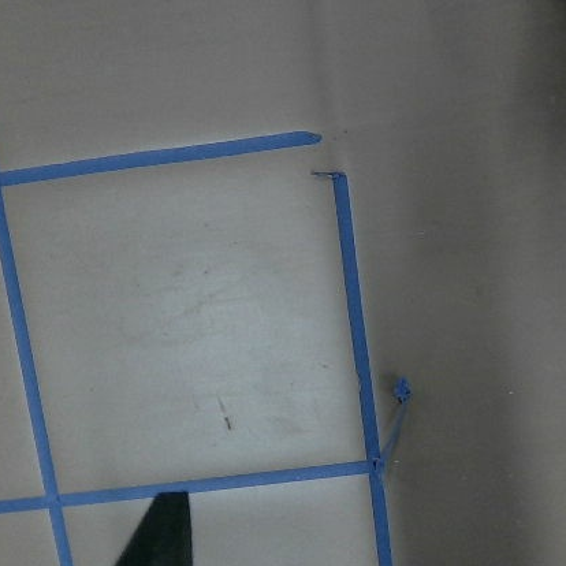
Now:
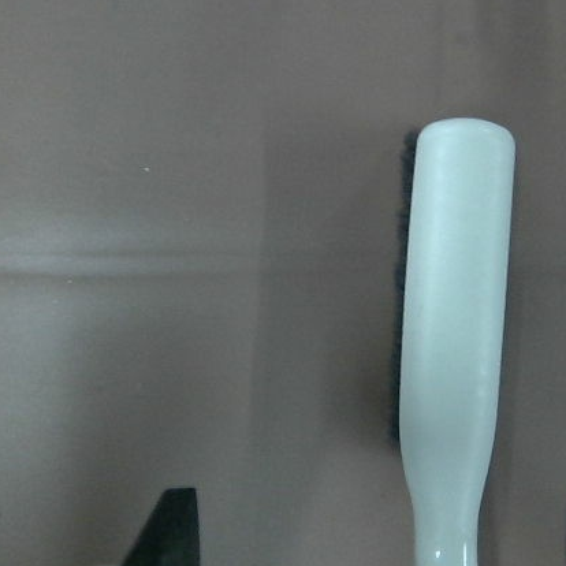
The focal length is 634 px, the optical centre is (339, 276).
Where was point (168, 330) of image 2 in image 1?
[533, 487]
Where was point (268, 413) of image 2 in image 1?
out of view
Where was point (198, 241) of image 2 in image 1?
[547, 432]
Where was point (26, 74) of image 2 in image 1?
[430, 344]
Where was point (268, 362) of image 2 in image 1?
out of view
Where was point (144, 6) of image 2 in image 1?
[498, 291]
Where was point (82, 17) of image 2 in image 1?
[460, 304]
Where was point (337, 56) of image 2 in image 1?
out of view
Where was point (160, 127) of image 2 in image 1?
[516, 366]
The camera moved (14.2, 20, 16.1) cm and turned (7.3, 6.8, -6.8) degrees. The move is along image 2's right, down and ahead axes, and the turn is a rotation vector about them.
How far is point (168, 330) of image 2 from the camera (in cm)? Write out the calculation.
Match in image 1: (533, 487)
Lens distortion: small
Without the rotation = (533, 487) rotated by (-7.3, -6.8, 6.8) degrees = (430, 592)
Shift in x = 430 − 168 = 262 px
Pixels from centre = 430 − 339 = 91 px
Depth = (focal length × move right − pixels from centre × move ahead) ÷ shift = (634 × 14.2 − 91 × 16.1) ÷ 262 = (9002.8 − 1465.1) ÷ 262 = 7537.7 ÷ 262 = 28.8 cm
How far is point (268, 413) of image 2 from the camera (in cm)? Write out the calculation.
Match in image 1: out of view, so can't triangulate
Depth by eye ≈ 29.1 cm
